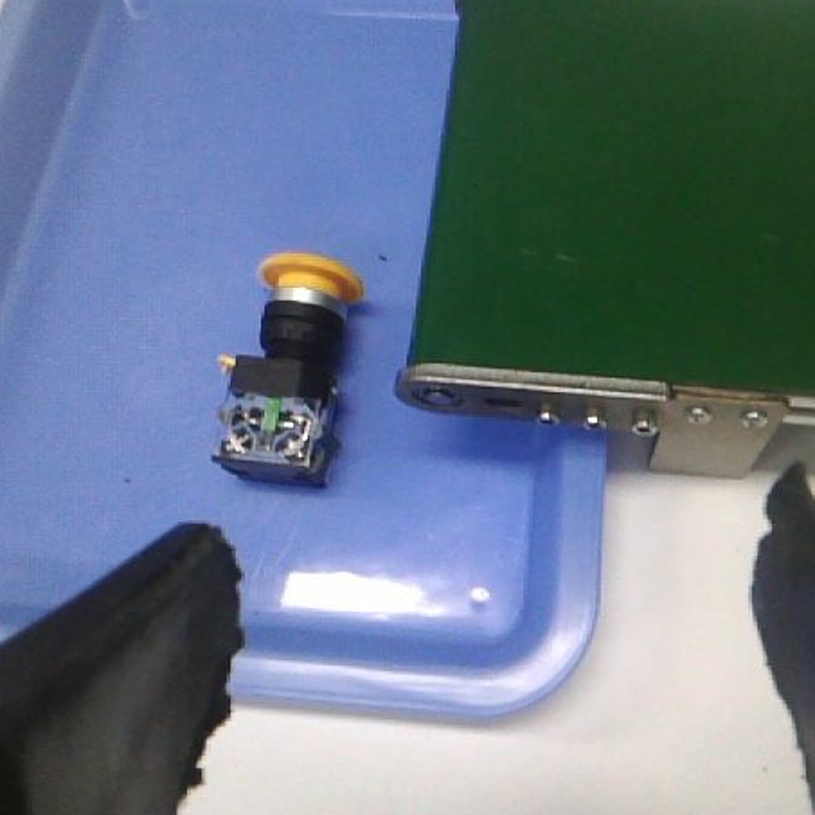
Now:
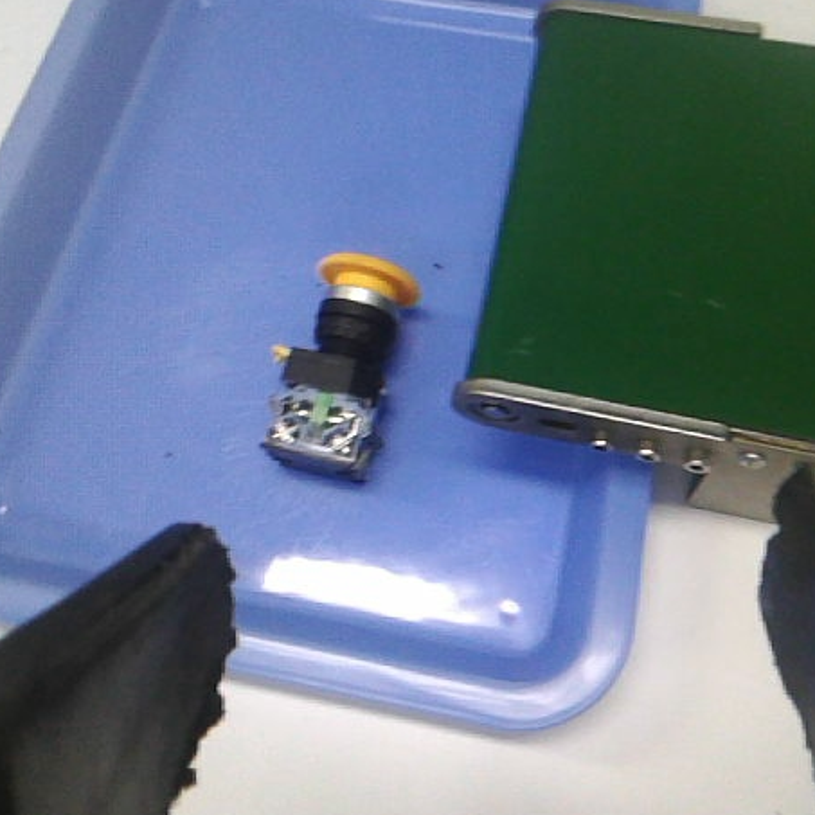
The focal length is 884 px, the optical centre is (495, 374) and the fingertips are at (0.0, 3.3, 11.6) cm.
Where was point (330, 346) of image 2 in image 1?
[276, 350]
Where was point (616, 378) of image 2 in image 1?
[556, 348]
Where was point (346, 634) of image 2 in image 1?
[316, 641]
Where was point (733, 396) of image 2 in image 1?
[672, 353]
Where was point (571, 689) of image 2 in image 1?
[541, 669]
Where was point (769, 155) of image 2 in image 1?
[697, 107]
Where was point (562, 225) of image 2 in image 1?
[492, 200]
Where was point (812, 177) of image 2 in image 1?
[742, 124]
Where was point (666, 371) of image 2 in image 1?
[604, 336]
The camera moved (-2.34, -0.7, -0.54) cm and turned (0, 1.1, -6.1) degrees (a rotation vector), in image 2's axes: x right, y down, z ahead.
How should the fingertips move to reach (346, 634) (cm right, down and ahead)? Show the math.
Match in image 1: (316, 641)
Lens distortion: small
With the camera's turn undone = (316, 641) rotated by (0, -1.1, 6.1) degrees = (271, 621)
Shift in x = 271 - 346 = -75 px
Pixels from centre = 271 - 495 = -224 px
Depth = (focal length · move right - pixels from centre · move ahead) / shift = (884 · (-2.34) - (-224) · (-0.54)) / (-75) = (-2068.56 - 120.96) / (-75) = -2189.52 / (-75) = 29.2 cm
Right of the camera = (x - centre x) · depth / focal length = (346 - 495) · 29.2 / 884 = -4.9 cm
Down from the camera = (y - centre y) · depth / focal length = (634 - 374) · 29.2 / 884 = 8.6 cm
From the fingertips = (right, down, depth) - fingertips = (-4.9, 8.6, 29.2) - (0.0, 3.3, 11.6) = (-4.9, 5.3, 17.6) cm
Between the fingers? no
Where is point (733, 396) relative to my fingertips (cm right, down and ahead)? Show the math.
Match in image 1: (672, 353)
Lens distortion: small
With the camera's turn undone = (672, 353) rotated by (0, -1.1, 6.1) degrees = (656, 371)
Shift in x = 656 - 733 = -77 px
Pixels from centre = 656 - 495 = 161 px
Depth = (focal length · move right - pixels from centre · move ahead) / shift = (884 · (-2.34) - 161 · (-0.54)) / (-77) = (-2068.56 - (-86.94)) / (-77) = -1981.62 / (-77) = 25.7 cm
Right of the camera = (x - centre x) · depth / focal length = (733 - 495) · 25.7 / 884 = 6.9 cm
Down from the camera = (y - centre y) · depth / focal length = (396 - 374) · 25.7 / 884 = 0.6 cm
From the fingertips = (right, down, depth) - fingertips = (6.9, 0.6, 25.7) - (0.0, 3.3, 11.6) = (6.9, -2.7, 14.1) cm
Between the fingers? no
